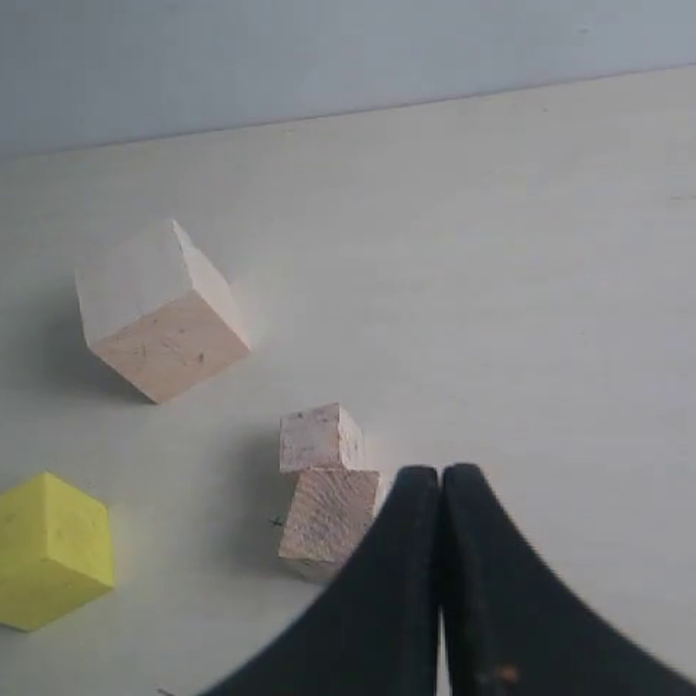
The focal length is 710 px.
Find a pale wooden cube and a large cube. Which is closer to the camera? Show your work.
Pale wooden cube: pixel (161, 318), depth ≈ 47.1 cm
Large cube: pixel (42, 561), depth ≈ 40.3 cm
Comparison: 40.3 < 47.1
Closer to the camera: large cube
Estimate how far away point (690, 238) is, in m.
0.473
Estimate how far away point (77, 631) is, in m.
0.440
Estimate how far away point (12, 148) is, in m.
0.784
